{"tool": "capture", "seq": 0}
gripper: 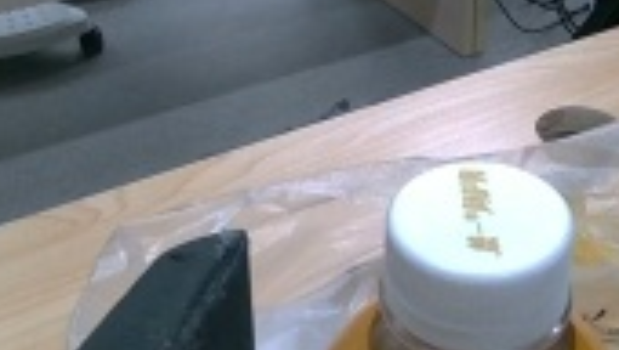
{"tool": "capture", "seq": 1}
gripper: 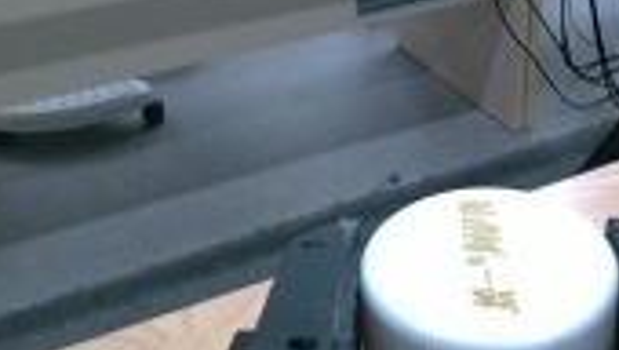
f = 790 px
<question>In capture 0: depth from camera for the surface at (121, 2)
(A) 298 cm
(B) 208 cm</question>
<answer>(B)</answer>
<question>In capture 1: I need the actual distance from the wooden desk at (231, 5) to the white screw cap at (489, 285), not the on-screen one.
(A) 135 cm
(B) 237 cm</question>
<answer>(A)</answer>
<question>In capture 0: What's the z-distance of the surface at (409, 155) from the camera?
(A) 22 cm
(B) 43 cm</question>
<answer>(B)</answer>
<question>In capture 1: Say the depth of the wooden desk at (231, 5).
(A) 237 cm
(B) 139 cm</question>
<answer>(B)</answer>
